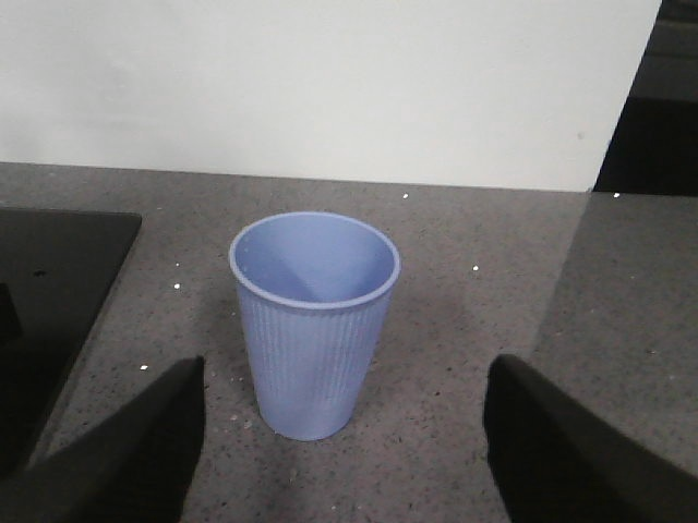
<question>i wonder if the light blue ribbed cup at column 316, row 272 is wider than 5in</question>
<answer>nope</answer>
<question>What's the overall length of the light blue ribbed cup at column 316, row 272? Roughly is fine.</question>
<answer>5in</answer>
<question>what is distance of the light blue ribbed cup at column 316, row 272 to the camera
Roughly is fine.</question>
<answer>12in</answer>
